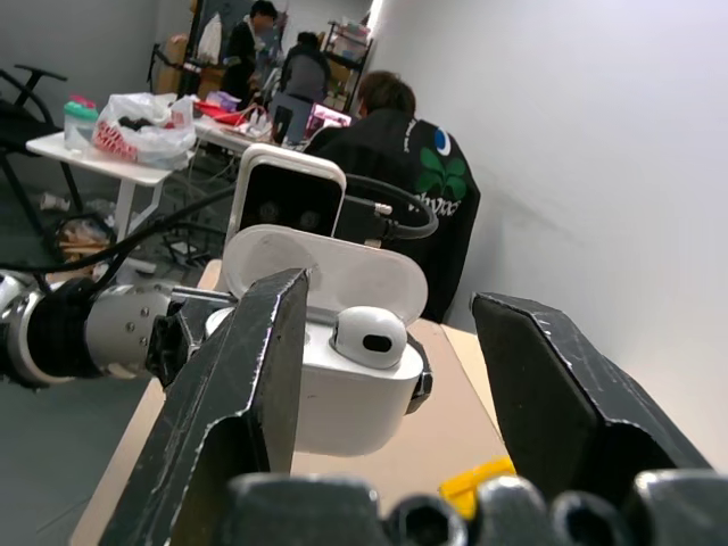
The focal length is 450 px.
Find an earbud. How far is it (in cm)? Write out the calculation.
Location: (370, 334)
Edges: (335, 324), (405, 347)
Apparent span = sqrt((405 - 335)**2 + (347 - 324)**2) = 74 px
Physical span ~ 2.4 cm
Depth = focal length * physical span / apparent span = 450 * 2.4 / 74 = 14.6 cm
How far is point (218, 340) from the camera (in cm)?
6.8
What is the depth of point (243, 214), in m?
0.19
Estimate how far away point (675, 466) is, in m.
0.06
